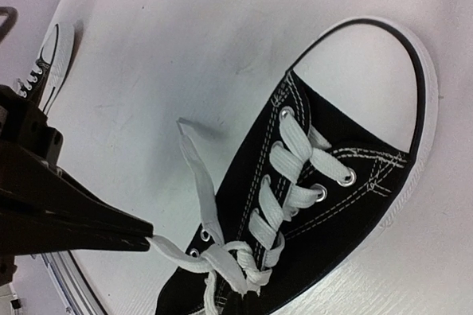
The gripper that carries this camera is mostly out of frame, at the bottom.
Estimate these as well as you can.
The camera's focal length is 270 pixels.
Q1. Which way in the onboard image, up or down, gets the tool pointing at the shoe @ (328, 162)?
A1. Direction: up.

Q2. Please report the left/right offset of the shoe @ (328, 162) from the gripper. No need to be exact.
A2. It comes to 0.03m to the right.

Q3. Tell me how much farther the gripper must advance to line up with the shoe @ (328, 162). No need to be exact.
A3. The shoe @ (328, 162): 0.04m.

